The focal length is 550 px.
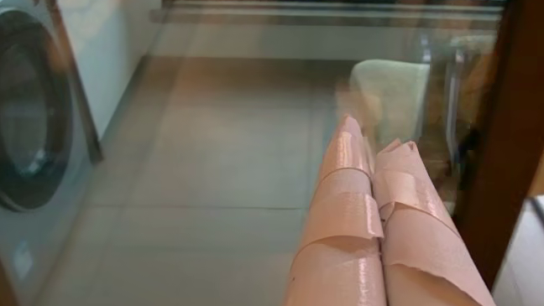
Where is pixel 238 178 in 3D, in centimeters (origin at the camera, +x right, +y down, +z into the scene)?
(-4.2, 3.7, 74.5)

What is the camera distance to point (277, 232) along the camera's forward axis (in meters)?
0.804

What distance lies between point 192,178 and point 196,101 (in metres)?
0.127

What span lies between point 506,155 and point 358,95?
19.8cm

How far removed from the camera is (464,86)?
2.068 ft

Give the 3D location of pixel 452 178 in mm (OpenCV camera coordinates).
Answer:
(247, 36, 718)

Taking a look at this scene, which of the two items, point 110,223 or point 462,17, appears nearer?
point 462,17

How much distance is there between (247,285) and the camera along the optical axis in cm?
87.5

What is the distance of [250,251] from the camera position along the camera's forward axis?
2.714 feet

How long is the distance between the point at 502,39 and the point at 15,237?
29.28 inches

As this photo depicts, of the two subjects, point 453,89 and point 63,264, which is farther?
point 63,264

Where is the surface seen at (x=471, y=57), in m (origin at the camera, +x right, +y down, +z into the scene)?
(0.225, -0.106, 0.602)

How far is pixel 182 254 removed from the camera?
2.791ft

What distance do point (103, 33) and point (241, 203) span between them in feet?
0.922

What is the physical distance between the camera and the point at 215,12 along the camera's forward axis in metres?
0.616

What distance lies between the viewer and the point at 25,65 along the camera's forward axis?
0.684m

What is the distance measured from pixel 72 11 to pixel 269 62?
22.1cm

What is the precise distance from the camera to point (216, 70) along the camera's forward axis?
661 mm

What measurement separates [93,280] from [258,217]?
1.054 feet

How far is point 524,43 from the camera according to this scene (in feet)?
1.844
